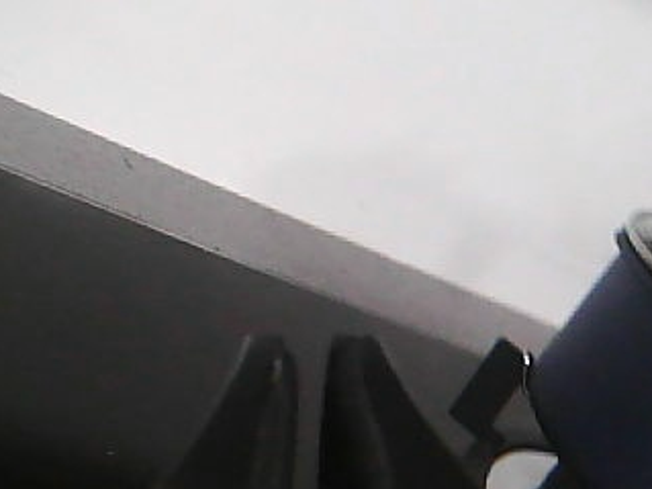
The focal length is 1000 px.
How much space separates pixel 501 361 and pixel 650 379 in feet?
0.329

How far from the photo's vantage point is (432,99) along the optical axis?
2.086 ft

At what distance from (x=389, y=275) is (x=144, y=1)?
0.769 feet

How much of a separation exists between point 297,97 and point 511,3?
0.476 ft

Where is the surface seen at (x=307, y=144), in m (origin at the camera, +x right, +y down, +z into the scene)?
(-0.012, -0.064, 0.639)

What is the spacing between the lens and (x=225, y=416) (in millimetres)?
93

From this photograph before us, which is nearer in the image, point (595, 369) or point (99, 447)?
point (99, 447)

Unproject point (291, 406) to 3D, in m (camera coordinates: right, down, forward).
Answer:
(-0.003, 0.015, 0.095)

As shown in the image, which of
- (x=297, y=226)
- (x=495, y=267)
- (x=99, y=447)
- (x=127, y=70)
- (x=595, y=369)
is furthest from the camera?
(x=495, y=267)

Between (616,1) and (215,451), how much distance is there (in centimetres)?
59.0

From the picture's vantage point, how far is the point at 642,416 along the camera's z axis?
39.8 cm

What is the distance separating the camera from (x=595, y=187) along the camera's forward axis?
68.6cm

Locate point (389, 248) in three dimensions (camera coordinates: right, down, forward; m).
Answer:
(0.043, 0.003, 0.689)

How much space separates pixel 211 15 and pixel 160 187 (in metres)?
0.106

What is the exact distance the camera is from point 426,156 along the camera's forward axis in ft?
2.153

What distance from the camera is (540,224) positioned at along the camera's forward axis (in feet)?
2.280

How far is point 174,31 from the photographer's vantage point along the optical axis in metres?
0.587

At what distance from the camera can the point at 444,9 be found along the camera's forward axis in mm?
606

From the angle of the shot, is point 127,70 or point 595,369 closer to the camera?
point 595,369

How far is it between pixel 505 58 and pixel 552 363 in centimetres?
24.9

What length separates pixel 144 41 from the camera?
1.926 ft

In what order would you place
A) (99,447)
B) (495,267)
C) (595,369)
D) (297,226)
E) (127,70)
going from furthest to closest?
1. (495,267)
2. (297,226)
3. (127,70)
4. (595,369)
5. (99,447)

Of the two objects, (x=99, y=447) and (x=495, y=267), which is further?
(x=495, y=267)
